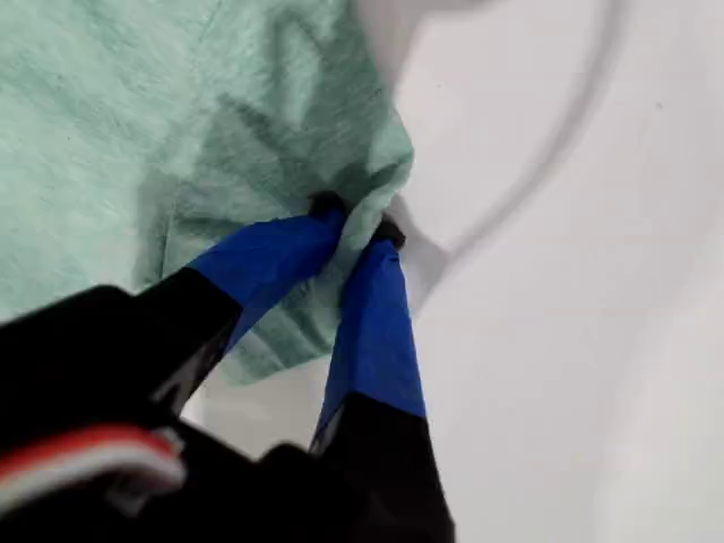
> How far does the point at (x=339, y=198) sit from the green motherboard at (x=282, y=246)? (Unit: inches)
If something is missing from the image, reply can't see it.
can't see it
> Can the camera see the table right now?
yes
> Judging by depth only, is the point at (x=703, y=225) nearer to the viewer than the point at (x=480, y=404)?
yes
